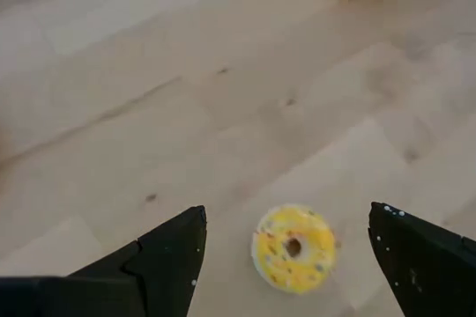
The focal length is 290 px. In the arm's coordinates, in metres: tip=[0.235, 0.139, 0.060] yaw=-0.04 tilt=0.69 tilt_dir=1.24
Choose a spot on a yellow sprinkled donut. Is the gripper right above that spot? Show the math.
Yellow sprinkled donut: pixel (293, 237)
Spot straight below the gripper: (249, 226)
Offset right in the image: about 0.024 m
Offset up in the image: about -0.007 m
Image right, in the arm's axes = (cos(yaw), sin(yaw)) = (cos(-0.04), sin(-0.04)) = (0.999, -0.040)
Image up, in the arm's axes = (-sin(yaw), cos(yaw)) = (0.040, 0.999)
Move = offset right * image right + offset up * image up = 0.024 * (0.999, -0.040) + (-0.007) * (0.040, 0.999) = (0.024, -0.008) m
Goal = tip + move = (0.235, 0.139) + (0.024, -0.008) = (0.259, 0.131) m
Distance to move = sqrt(0.024^2 + (-0.008)^2) = 0.025 m
Lined up (within 0.02 m)? 0.025 >= 0.02, so no
